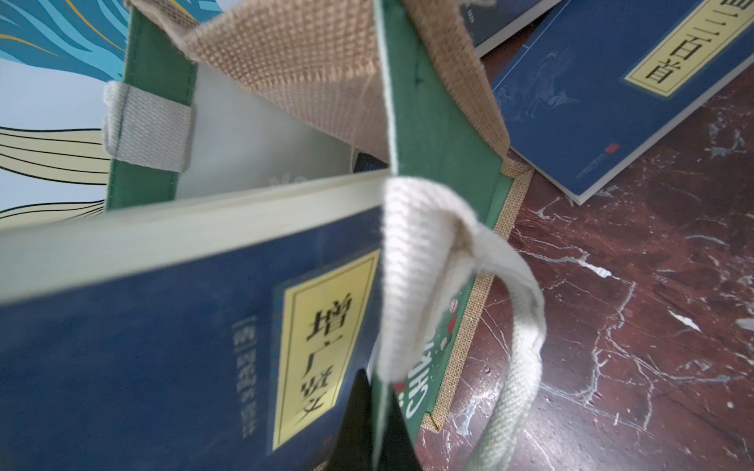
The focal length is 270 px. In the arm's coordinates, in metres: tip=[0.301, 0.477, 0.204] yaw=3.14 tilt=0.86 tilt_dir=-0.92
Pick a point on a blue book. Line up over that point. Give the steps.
Blue book: pixel (616, 67)
Spot straight below the gripper: (489, 323)
Error right in the picture ≈ 0.108 m
Error up in the picture ≈ 0.182 m
Picture right, in the arm's axes = (cos(yaw), sin(yaw)) = (cos(3.14), sin(3.14)) = (-1.000, 0.002)
Picture up, in the arm's axes = (-sin(yaw), cos(yaw)) = (-0.002, -1.000)
Move = error right · picture right + error up · picture up = 0.108 · (-1.000, 0.002) + 0.182 · (-0.002, -1.000) = (-0.108, -0.182) m
New position = tip + move = (0.301, 0.477) + (-0.108, -0.182) = (0.193, 0.295) m
Distance to move = √((-0.108)² + (-0.182)²) = 0.212 m
Lined up already (within 0.02 m)? 0.212 ≥ 0.02, so no
